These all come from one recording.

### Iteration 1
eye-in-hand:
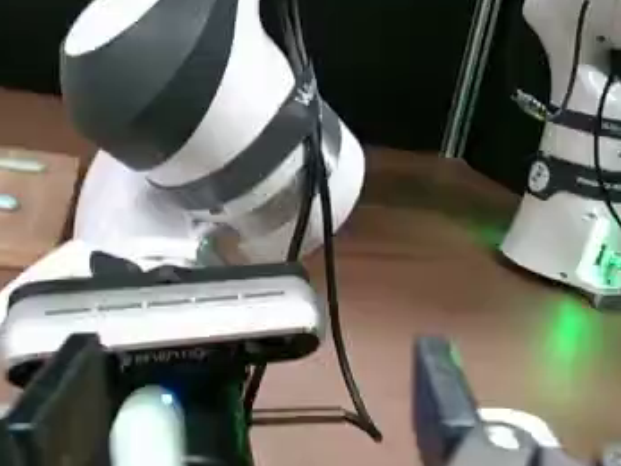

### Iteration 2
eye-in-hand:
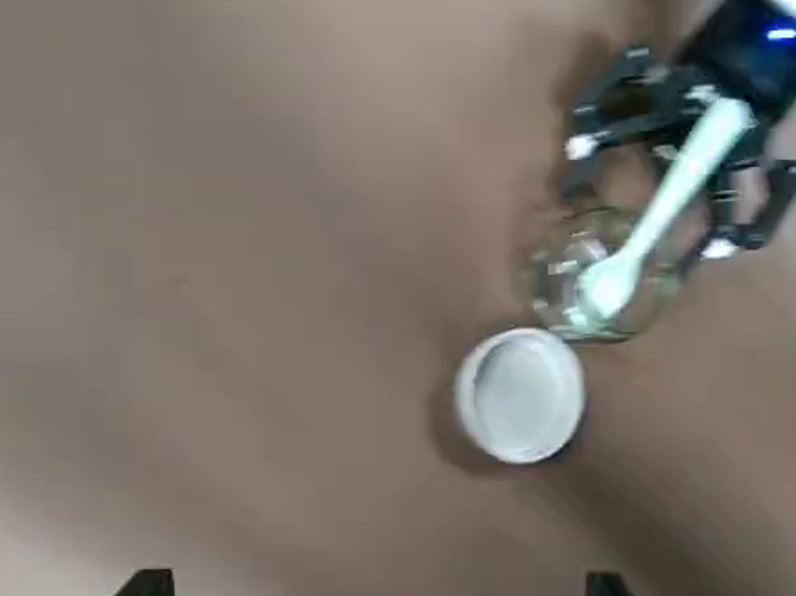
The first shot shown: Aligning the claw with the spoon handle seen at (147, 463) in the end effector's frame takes 1.5 inches to the left and 2.3 inches down.
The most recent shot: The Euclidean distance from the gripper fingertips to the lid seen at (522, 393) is 11.8 inches.
